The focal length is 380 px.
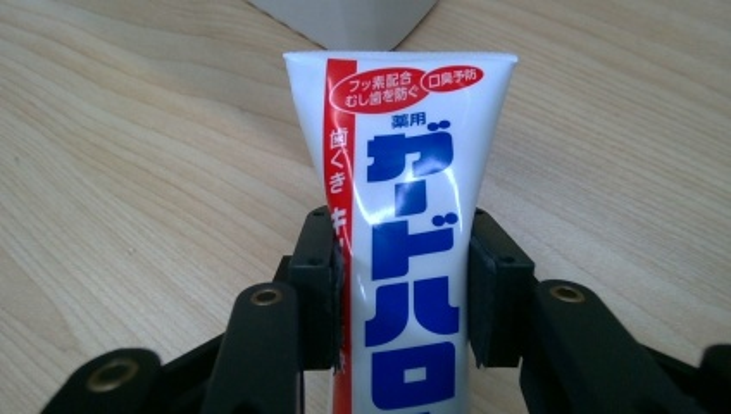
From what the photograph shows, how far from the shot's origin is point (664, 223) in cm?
13.9

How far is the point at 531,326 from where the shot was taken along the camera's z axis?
0.227ft

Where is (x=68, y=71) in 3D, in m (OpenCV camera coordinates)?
(-0.143, -0.065, 0.179)

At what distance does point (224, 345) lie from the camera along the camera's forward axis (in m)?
0.056

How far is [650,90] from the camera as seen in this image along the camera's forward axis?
15.7 centimetres

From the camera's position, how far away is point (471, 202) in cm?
8.0

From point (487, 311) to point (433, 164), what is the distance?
31 millimetres

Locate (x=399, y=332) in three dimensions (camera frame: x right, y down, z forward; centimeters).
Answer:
(0.7, 2.7, 8.1)

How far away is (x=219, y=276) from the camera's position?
0.469ft

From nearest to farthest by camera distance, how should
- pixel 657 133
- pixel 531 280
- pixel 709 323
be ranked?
pixel 531 280, pixel 709 323, pixel 657 133

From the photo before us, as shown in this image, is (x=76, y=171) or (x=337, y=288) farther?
(x=76, y=171)

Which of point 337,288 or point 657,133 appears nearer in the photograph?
point 337,288

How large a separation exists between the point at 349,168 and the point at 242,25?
0.144 metres

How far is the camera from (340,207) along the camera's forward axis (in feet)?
0.261

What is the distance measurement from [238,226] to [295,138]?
0.143 ft

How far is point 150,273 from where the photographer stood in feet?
0.476

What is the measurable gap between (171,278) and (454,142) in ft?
0.400
